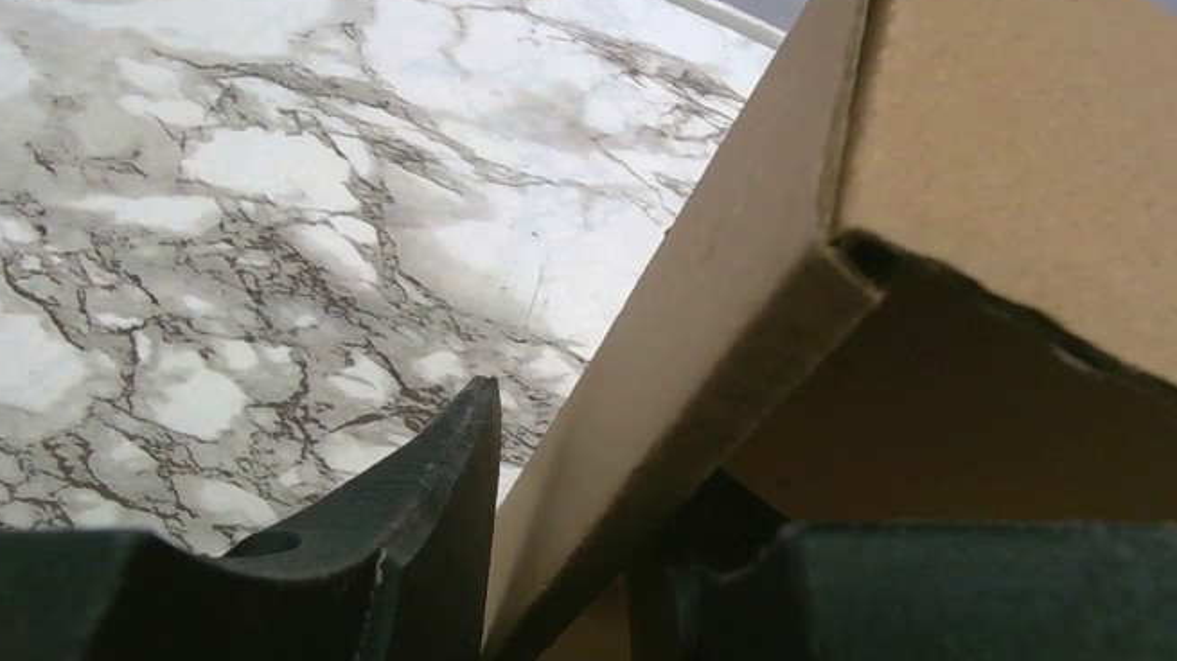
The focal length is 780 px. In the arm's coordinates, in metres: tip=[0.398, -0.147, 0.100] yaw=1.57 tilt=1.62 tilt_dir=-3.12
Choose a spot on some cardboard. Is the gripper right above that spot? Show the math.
Cardboard: at (1125, 180)
Where the gripper would land: (457, 572)
Gap right in the picture ≈ 0.019 m
Gap up in the picture ≈ -0.038 m, after correcting for the viewing angle (in raw pixels, the point is above the landing spot)
Picture right, in the arm's axes = (cos(yaw), sin(yaw)) = (cos(1.57), sin(1.57)) = (0.001, 1.000)
Picture up, in the arm's axes = (-sin(yaw), cos(yaw)) = (-1.000, 0.001)
Move = gap right · picture right + gap up · picture up = 0.019 · (0.001, 1.000) + (-0.038) · (-1.000, 0.001) = (0.038, 0.019) m
Target = tip + move = (0.398, -0.147) + (0.038, 0.019) = (0.436, -0.128) m
Distance to move = √(0.038² + 0.019²) = 0.042 m
Lined up (within 0.02 m)? 0.042 ≥ 0.02, so no
